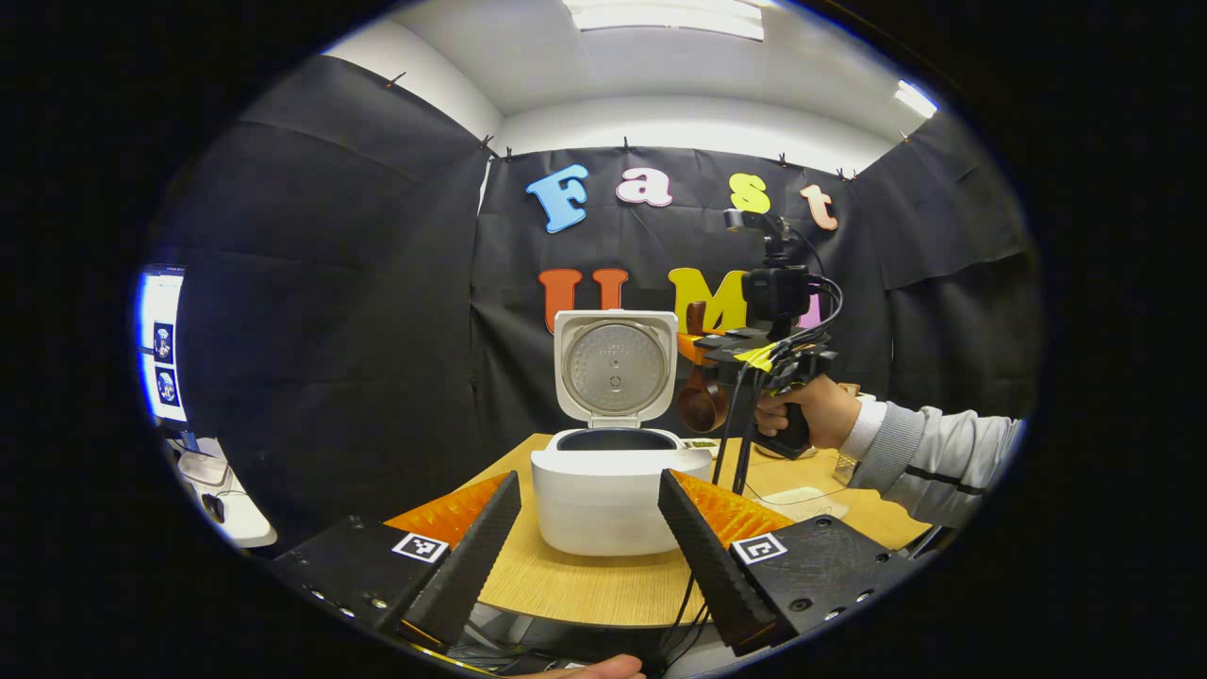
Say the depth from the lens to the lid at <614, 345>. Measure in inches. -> approximately 22.5 in
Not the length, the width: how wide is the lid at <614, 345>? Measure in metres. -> approximately 0.233 m
